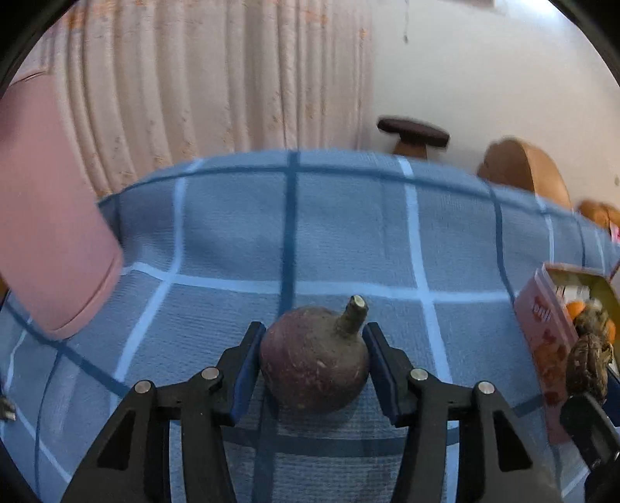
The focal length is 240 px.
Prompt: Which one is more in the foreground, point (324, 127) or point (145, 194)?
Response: point (145, 194)

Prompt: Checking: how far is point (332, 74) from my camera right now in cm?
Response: 132.6

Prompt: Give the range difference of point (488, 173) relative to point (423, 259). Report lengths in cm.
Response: 119.6

